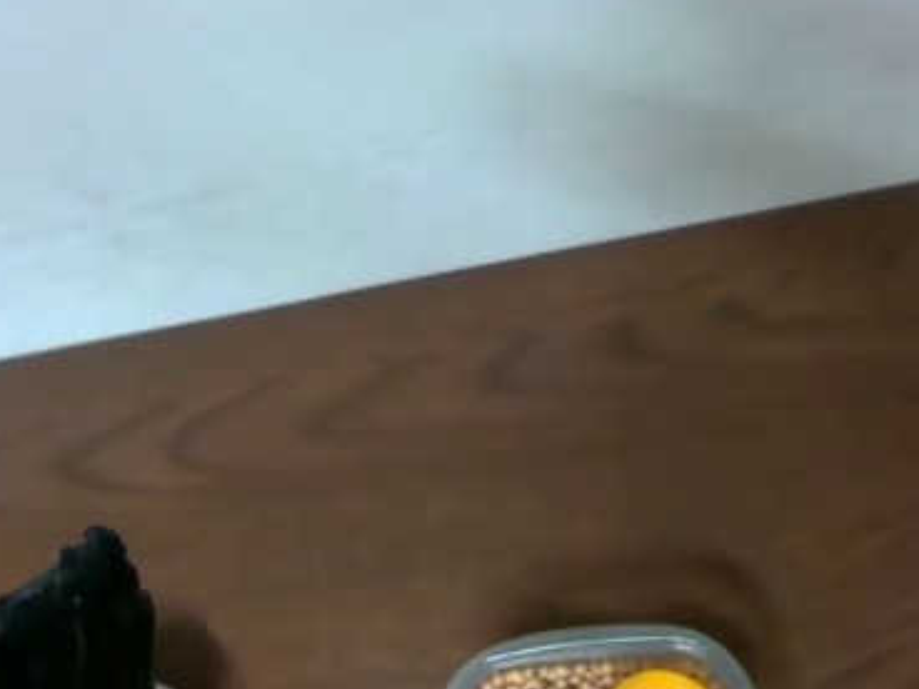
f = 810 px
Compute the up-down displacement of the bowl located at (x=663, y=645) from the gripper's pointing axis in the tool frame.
Move 263 millimetres down.
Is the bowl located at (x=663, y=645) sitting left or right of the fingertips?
It's right for the bowl located at (x=663, y=645).
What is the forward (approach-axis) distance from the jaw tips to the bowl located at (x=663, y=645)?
Close to 230 millimetres.
